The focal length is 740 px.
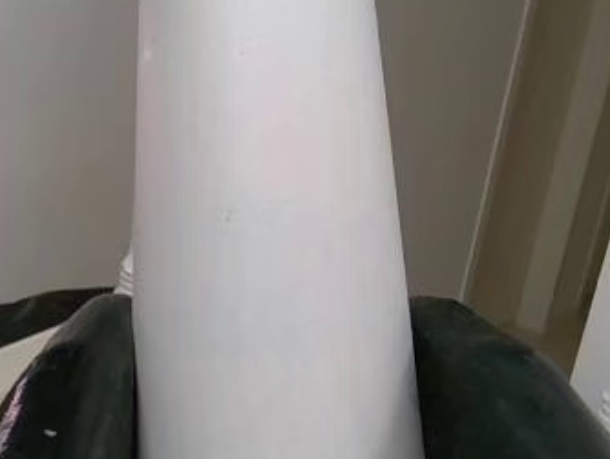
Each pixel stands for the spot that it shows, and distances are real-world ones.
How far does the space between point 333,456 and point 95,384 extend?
24mm

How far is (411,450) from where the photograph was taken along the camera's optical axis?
0.252 ft

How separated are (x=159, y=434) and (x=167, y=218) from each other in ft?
0.078

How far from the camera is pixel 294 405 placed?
0.232 feet

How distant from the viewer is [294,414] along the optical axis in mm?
71

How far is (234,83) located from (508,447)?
0.045 meters

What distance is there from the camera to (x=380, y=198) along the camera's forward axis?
84 mm

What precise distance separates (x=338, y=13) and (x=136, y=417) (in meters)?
0.050

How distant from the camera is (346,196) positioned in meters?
0.080

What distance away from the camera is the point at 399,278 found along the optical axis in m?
0.084

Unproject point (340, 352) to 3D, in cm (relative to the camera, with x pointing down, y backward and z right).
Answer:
(1.2, -7.4, 0.3)

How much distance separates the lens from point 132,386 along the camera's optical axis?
7.6 centimetres

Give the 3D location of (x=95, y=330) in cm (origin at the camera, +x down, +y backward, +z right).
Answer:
(1.1, -8.0, -2.3)

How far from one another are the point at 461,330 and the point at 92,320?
41 millimetres

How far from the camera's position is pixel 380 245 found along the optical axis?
8.2 cm

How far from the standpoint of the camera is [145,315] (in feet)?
0.262

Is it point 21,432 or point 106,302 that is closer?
point 21,432

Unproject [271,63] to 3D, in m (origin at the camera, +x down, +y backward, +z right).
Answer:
(-0.018, -0.081, -0.004)
